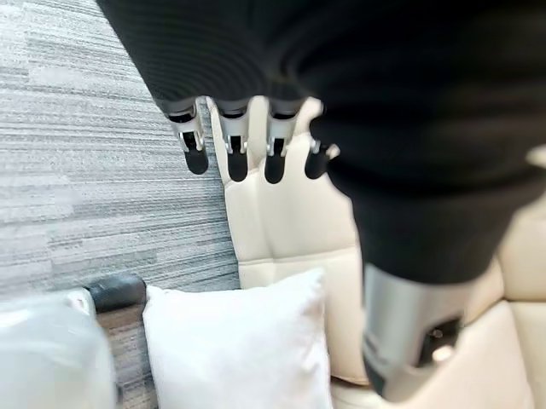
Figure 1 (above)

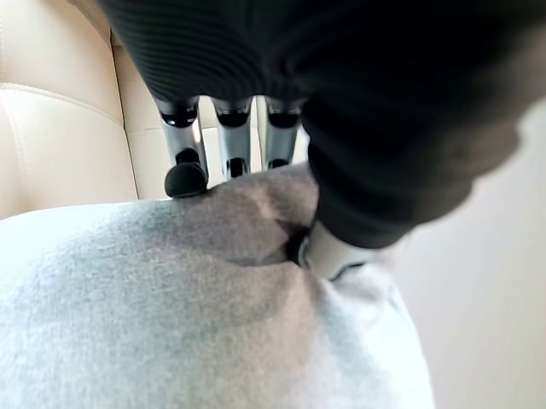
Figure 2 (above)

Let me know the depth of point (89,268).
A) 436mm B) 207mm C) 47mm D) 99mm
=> D) 99mm
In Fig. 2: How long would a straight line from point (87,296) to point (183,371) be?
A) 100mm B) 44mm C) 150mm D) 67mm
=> B) 44mm
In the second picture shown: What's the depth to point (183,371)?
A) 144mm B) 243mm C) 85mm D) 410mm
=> C) 85mm
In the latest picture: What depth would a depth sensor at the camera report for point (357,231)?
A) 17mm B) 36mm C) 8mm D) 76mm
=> D) 76mm
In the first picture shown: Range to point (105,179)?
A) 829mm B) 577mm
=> B) 577mm
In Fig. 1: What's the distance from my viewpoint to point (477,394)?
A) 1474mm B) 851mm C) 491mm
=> C) 491mm
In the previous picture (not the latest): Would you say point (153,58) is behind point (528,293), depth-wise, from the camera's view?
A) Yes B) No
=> B) No
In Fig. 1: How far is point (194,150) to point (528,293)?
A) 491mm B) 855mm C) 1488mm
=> B) 855mm
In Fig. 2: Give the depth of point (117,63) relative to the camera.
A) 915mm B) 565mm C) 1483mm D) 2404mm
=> B) 565mm
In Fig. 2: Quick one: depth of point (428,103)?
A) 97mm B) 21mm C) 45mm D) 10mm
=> C) 45mm
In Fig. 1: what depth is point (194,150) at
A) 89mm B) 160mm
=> B) 160mm
